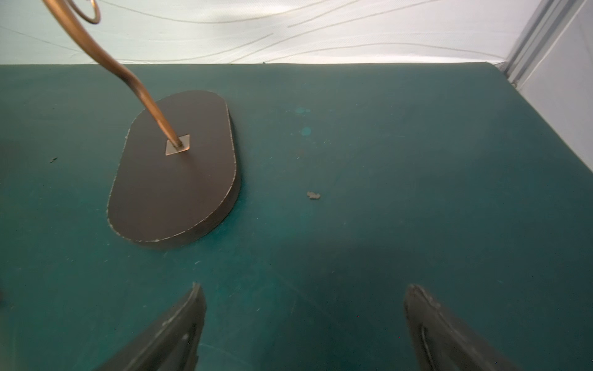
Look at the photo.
Please tell me whether the point at 276,212 or the point at 255,299 is farther from the camera. The point at 276,212
Tell me the distance between the point at 508,257 and the dark-based hook stand near 174,170. 31.9 centimetres
Okay, the point at 370,162 versus the point at 269,73: which one's closer to the camera? The point at 370,162
Depth to the dark-based hook stand near 174,170, please. 22.4 centimetres
